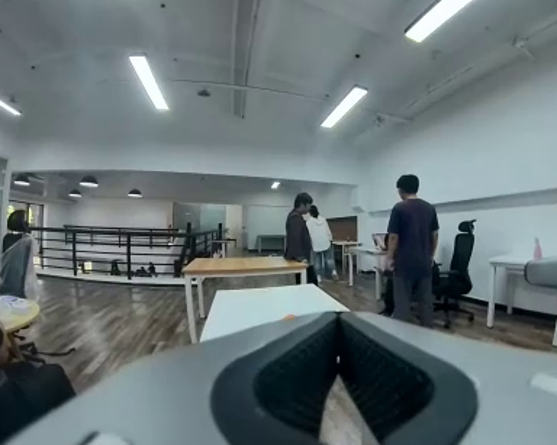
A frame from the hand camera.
**Of the spot at pixel x=171, y=136 and the spot at pixel x=376, y=68, which is a longer way from the camera?
A. the spot at pixel x=376, y=68
B. the spot at pixel x=171, y=136**
B.

**Has the spot at pixel x=247, y=52 got more than 11 ft of space between it and the camera?
A. Yes
B. No**
B.

**the spot at pixel x=444, y=284 vs the spot at pixel x=348, y=186, which is further away
A. the spot at pixel x=444, y=284
B. the spot at pixel x=348, y=186**
B.

**Is the spot at pixel x=231, y=119 in front of the spot at pixel x=528, y=94, as seen from the camera?
A. No
B. Yes**
A.

**Tell me the distance between the spot at pixel x=444, y=284 and the spot at pixel x=171, y=136.
A. 28.3 ft
B. 14.9 ft
C. 53.7 ft
D. 102.1 ft**
B.

